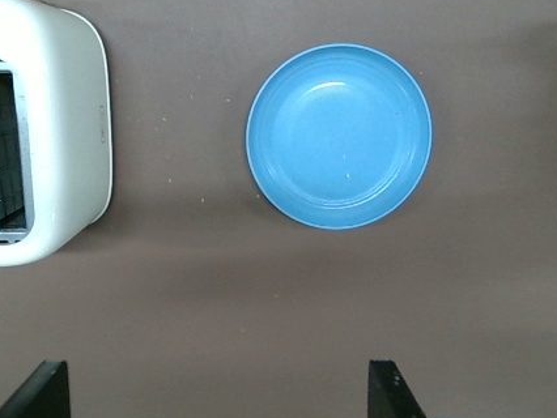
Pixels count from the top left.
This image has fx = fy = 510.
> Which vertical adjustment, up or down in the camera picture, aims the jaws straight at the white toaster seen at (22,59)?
up
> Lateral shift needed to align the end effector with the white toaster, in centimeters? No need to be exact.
17 left
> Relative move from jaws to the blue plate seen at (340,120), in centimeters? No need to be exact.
10 right, 9 up, 40 forward
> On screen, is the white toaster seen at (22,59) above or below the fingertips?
above
